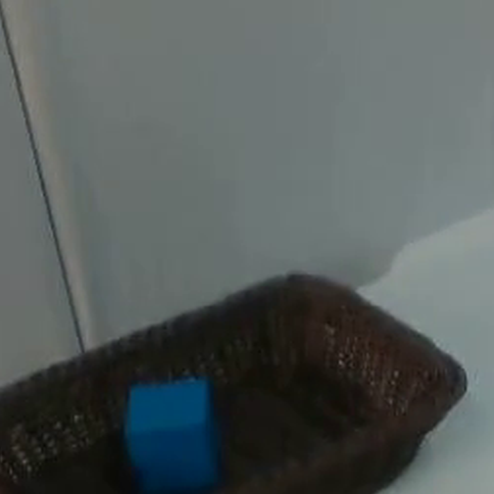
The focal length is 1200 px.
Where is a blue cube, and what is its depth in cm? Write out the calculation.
Pixel: (169, 430)
Edges: (125, 444), (217, 432)
Span in the image = sqrt((217 - 125)**2 + (444 - 432)**2) = 93 px
Physical span ~ 5.5 cm
Distance = focal length * physical span / span in the image = 1200 * 5.5 / 93 = 71.0 cm
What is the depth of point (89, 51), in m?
0.761
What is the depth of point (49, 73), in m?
0.752
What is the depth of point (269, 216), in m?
0.903
